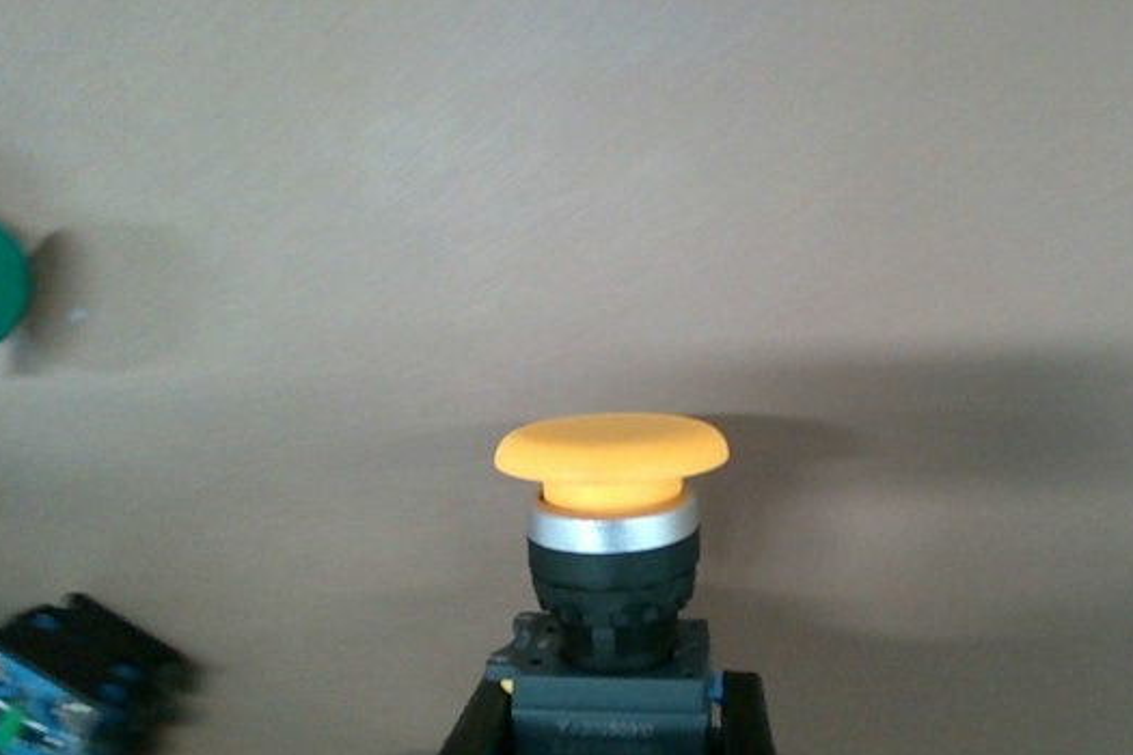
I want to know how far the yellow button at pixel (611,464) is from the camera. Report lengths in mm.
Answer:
126 millimetres
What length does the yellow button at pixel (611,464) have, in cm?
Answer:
3.6 centimetres
